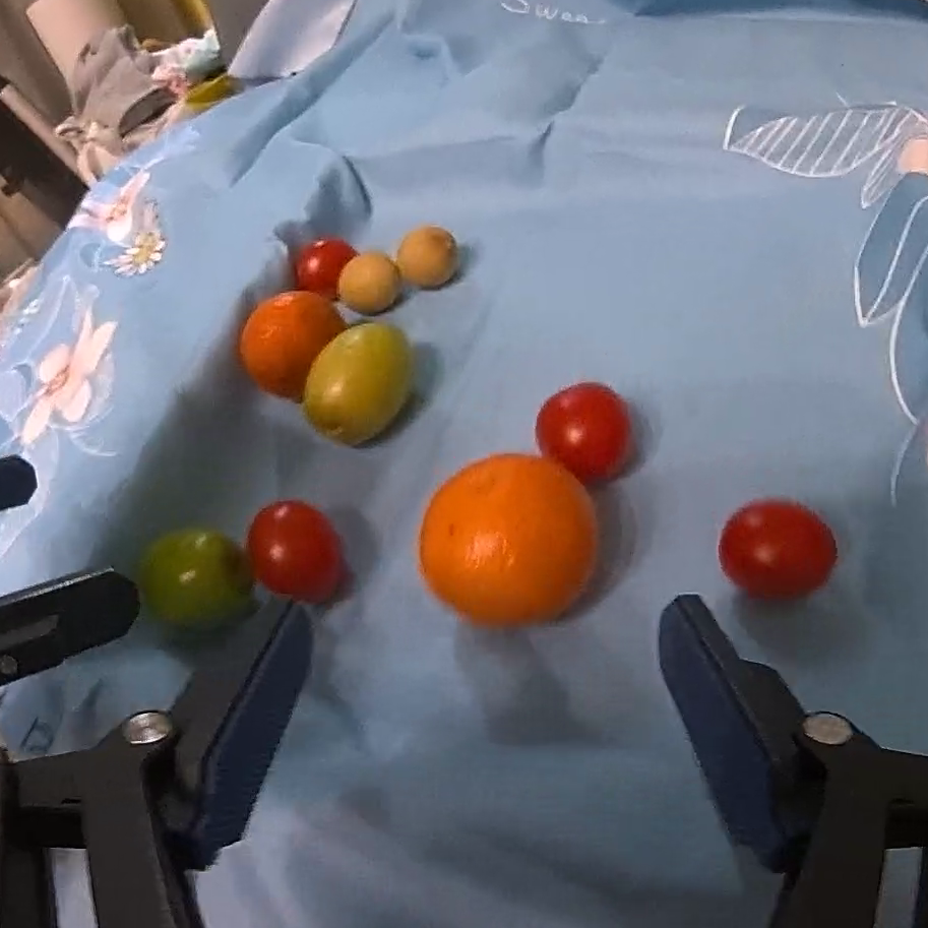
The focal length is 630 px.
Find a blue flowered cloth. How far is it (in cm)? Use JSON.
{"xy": [767, 194], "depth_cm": 23.2}
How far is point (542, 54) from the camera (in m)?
0.33
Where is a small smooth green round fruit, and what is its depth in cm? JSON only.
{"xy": [191, 575], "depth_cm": 17.2}
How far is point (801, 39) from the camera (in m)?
0.34
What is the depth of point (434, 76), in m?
0.40
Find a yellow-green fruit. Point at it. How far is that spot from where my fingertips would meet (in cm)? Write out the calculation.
Where the fingertips would meet: at (490, 612), depth ~ 12.9 cm
Yellow-green fruit: at (355, 391), depth ~ 20.3 cm
Forward = object depth - fingertip depth = 20.3 - 12.9 = 7.4 cm
Right of the fingertips ~ -4.4 cm
Down from the fingertips ~ -5.2 cm
Distance = sqrt(forward**2 + right**2 + down**2) = sqrt(7.4**2 + (-4.4)**2 + (-5.2)**2) = 10.1 cm
